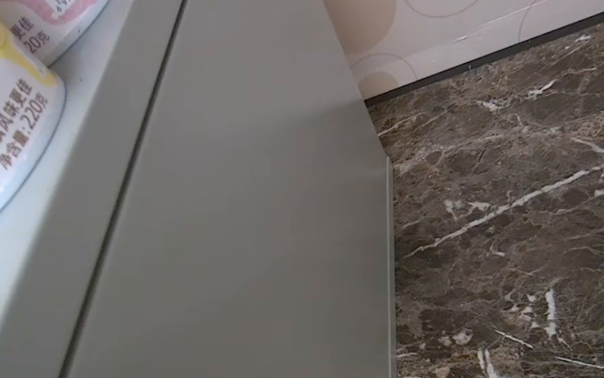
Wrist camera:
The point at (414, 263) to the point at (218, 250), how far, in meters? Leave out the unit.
0.315
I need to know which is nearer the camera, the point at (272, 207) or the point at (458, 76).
point at (272, 207)
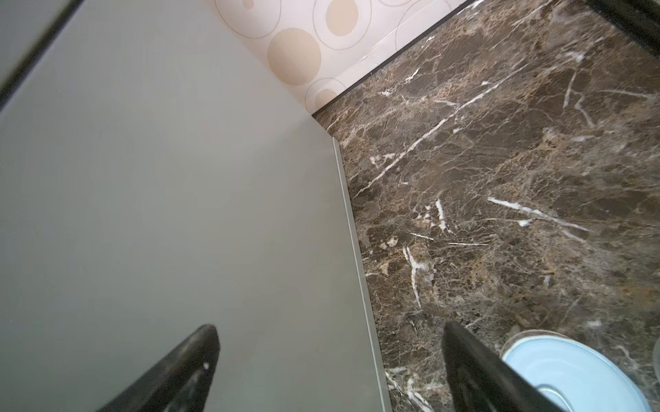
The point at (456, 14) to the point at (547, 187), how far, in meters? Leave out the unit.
0.314
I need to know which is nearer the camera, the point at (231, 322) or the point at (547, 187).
point at (231, 322)
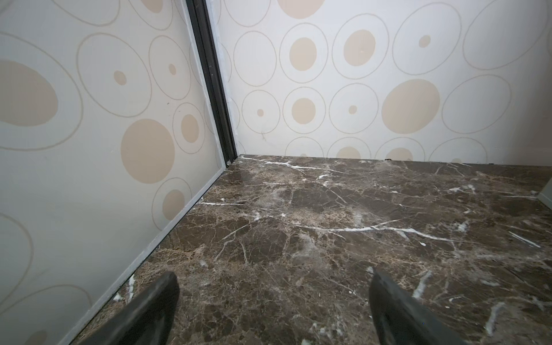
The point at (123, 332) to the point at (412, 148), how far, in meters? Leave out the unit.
0.536
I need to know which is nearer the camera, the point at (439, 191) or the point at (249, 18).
point at (439, 191)
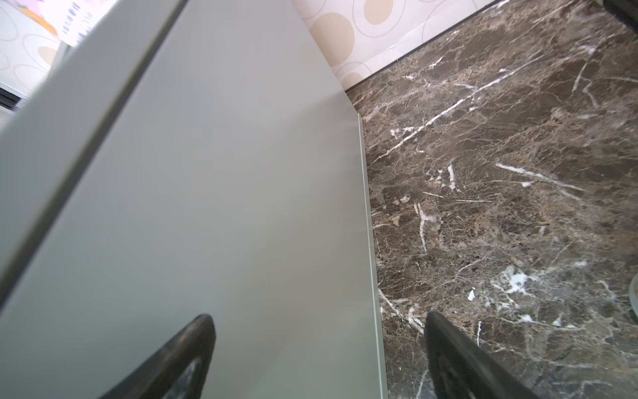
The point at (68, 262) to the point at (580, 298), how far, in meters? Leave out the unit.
0.380
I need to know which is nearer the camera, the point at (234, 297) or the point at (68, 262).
point at (68, 262)
